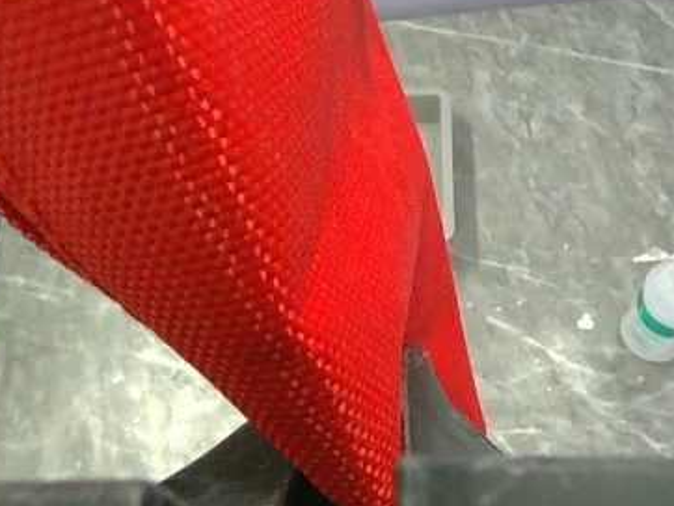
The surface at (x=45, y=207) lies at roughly 6.4 centimeters from the camera.
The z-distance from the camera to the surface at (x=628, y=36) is 64.0 centimeters.
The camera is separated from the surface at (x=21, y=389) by 52.5 centimeters.
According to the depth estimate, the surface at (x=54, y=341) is 54.2 centimeters from the camera.
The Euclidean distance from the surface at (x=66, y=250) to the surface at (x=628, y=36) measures 67.0 centimeters.
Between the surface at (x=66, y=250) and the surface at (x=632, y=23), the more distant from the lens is the surface at (x=632, y=23).
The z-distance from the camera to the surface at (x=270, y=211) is 6.4 centimeters.
